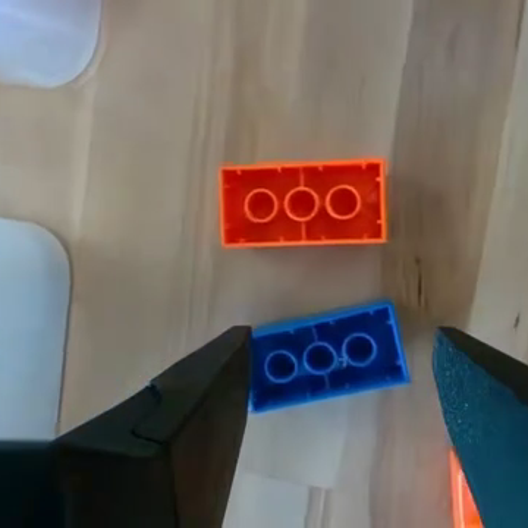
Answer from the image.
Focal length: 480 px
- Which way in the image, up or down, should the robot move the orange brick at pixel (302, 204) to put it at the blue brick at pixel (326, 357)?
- Down.
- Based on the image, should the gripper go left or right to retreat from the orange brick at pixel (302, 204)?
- Right.
